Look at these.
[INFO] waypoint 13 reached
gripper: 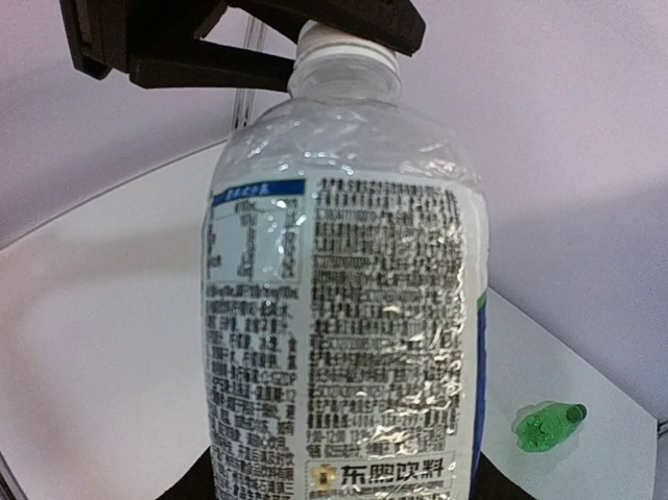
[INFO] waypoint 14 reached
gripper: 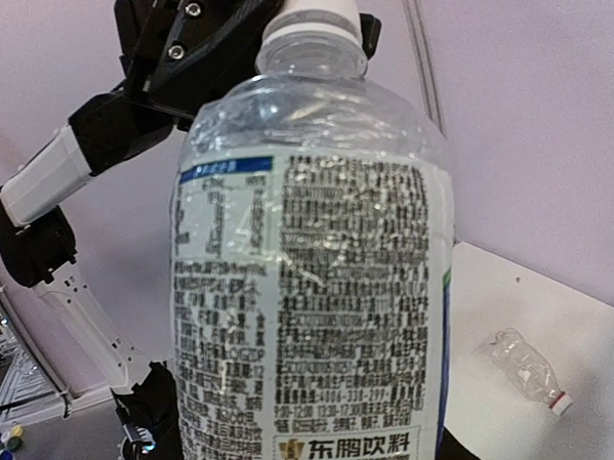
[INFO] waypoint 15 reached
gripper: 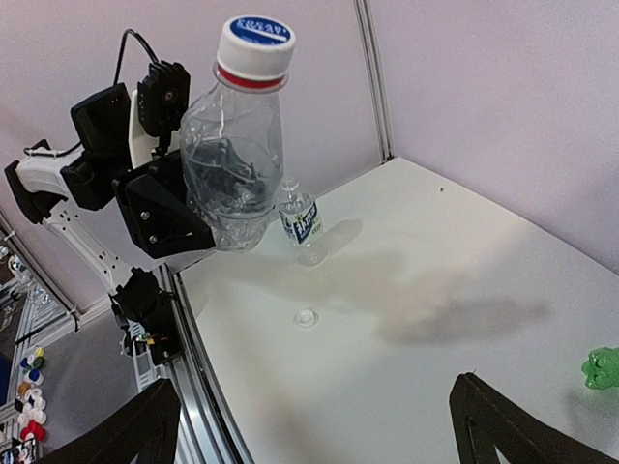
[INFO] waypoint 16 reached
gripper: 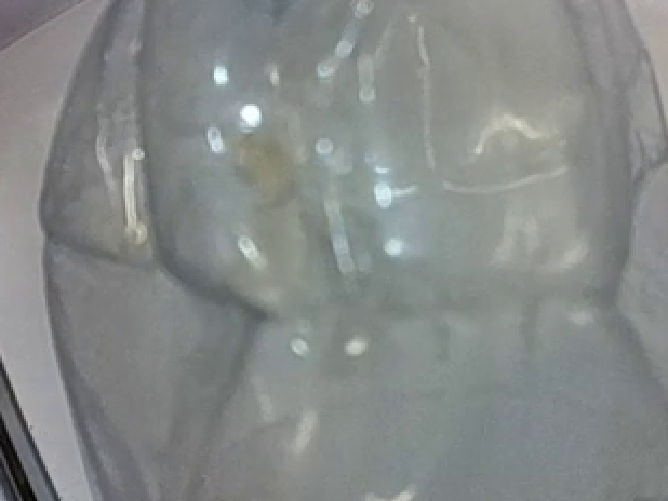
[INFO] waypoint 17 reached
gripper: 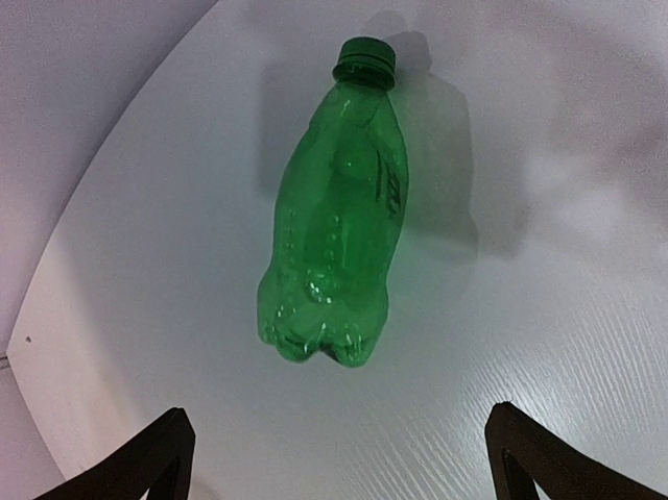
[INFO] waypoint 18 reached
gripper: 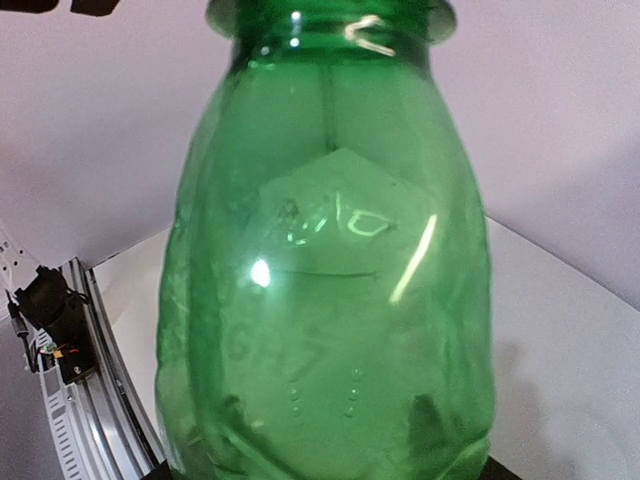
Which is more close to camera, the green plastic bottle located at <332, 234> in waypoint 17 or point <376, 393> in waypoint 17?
the green plastic bottle located at <332, 234> in waypoint 17
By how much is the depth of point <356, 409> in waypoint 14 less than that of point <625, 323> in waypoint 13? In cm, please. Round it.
42 cm
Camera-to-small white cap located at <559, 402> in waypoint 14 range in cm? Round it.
roughly 35 cm
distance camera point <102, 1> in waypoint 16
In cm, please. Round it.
roughly 59 cm
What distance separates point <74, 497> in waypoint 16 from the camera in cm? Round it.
roughly 38 cm
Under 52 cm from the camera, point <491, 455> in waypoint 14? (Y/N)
Y
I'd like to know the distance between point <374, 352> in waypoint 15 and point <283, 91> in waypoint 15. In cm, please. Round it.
roughly 62 cm
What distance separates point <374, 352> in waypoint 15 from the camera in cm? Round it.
roughly 49 cm
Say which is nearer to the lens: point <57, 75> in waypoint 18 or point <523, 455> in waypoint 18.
point <523, 455> in waypoint 18
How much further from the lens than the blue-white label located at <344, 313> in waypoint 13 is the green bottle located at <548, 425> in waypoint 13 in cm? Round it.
roughly 32 cm
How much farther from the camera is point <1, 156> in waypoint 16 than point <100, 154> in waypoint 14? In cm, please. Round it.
28 cm
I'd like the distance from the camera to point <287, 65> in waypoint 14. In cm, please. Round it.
roughly 8 cm
